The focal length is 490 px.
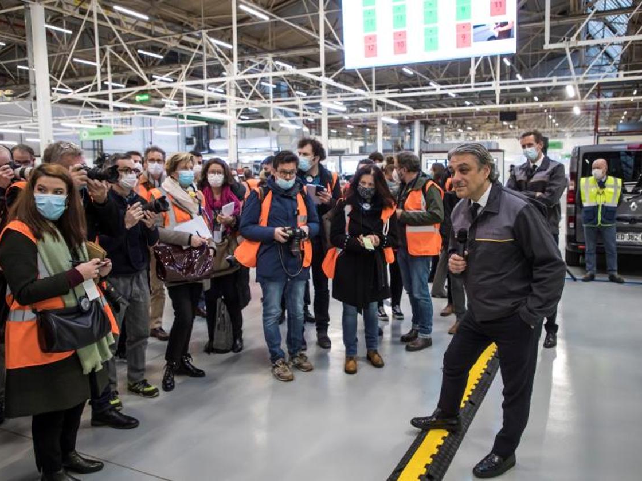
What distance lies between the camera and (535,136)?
398 centimetres

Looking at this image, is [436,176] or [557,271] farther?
[436,176]

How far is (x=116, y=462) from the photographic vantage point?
2449mm

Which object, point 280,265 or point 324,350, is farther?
point 324,350

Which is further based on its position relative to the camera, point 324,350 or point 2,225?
point 324,350

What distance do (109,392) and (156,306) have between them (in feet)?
5.31

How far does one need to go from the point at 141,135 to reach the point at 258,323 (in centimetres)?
2529

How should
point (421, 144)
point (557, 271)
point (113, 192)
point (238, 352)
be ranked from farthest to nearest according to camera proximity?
point (421, 144)
point (238, 352)
point (113, 192)
point (557, 271)

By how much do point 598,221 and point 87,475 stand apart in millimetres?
6157

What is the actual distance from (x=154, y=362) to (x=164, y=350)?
27 centimetres

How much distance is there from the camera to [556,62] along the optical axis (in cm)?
1724

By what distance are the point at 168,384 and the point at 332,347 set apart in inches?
54.6

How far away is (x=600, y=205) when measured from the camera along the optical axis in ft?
20.3

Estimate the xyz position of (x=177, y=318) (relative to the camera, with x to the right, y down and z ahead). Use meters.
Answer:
(-0.96, 0.52, 3.30)

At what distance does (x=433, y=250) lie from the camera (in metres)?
3.90

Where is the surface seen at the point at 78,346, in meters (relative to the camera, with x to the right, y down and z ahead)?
(-0.98, 0.43, 1.98)

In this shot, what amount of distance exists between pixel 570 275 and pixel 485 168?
519 cm

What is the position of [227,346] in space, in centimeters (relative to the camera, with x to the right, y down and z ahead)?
(-76, 86, 400)

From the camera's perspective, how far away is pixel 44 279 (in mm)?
1937

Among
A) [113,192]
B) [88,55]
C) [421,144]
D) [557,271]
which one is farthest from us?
[421,144]

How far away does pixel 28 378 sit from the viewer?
194 centimetres

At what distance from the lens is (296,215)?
3.54 m

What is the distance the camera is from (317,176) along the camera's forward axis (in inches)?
160
